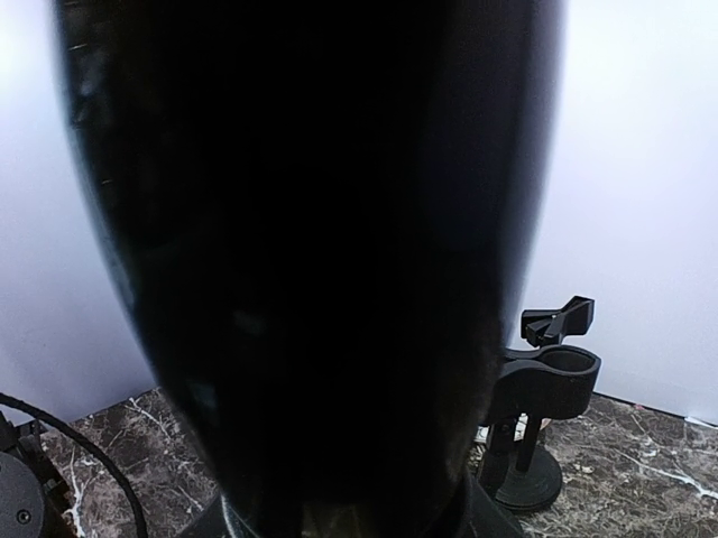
Q: How far does the camera sit from pixel (555, 151)?
A: 50.5 cm
Q: So how far away from us is pixel (641, 276) in this picture?
A: 45.3 cm
Q: How far apart are pixel (641, 276) and pixel (601, 63) in real space, point to point?
A: 31.3 cm
Q: is pixel (581, 319) nearer to camera compared to pixel (543, 132)
True or false?
A: true
Q: Can you tell how far pixel (601, 63) is from the camera?
A: 40.8 cm
